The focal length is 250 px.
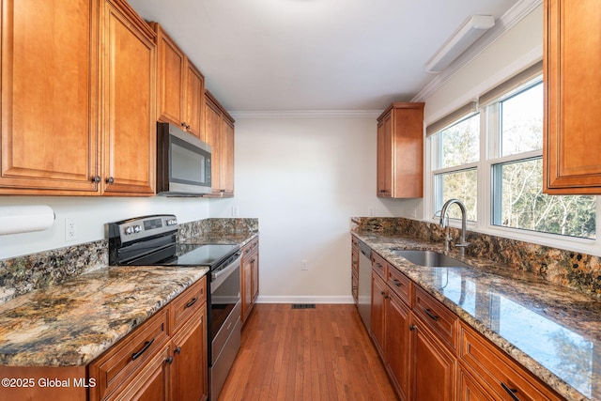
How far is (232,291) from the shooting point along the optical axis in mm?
2078

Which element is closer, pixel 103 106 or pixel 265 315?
pixel 103 106

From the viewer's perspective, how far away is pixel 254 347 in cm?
236

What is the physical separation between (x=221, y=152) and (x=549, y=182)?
2682 mm

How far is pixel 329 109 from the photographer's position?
10.8 feet

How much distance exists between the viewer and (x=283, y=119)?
11.1 ft

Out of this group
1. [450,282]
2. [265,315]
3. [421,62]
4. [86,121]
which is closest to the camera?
[86,121]

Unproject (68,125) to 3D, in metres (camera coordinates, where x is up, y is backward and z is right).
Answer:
(0.30, -1.00, -0.91)

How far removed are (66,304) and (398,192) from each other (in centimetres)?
277

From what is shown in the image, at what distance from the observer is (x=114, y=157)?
123 centimetres

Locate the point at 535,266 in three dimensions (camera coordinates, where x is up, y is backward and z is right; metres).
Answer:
(-0.36, -1.40, 1.29)

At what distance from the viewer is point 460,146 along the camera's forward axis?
230 centimetres

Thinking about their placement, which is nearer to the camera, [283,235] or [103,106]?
[103,106]

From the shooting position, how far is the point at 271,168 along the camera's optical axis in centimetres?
341

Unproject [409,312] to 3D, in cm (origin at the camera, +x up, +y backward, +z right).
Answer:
(-67, -152, 65)

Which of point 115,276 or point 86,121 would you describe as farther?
point 115,276

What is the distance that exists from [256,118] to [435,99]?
211 cm

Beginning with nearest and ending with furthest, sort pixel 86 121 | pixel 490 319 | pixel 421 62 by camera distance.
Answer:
pixel 490 319
pixel 86 121
pixel 421 62

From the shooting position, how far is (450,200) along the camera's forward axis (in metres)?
1.90

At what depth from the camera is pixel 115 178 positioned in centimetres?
125

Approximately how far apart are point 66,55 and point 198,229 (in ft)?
7.37

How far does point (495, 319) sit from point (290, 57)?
82.3 inches

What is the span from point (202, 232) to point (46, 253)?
1.93m
